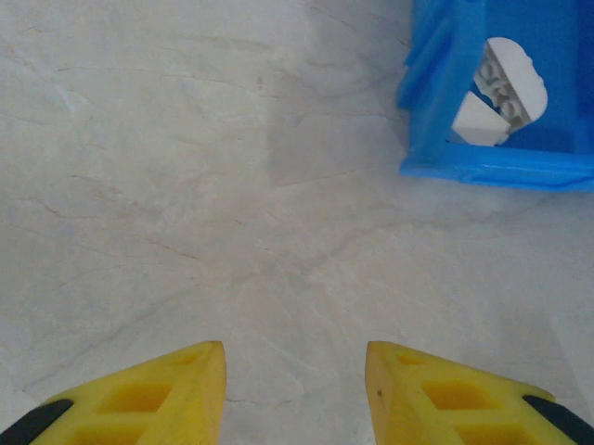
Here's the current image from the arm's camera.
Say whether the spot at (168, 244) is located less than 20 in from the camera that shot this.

yes

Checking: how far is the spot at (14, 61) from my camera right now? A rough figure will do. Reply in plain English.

The range from the camera to the spot at (14, 61) is 11 in.

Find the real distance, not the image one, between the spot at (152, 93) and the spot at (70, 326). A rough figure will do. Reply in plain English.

The actual distance between the spot at (152, 93) and the spot at (70, 326) is close to 7 in.

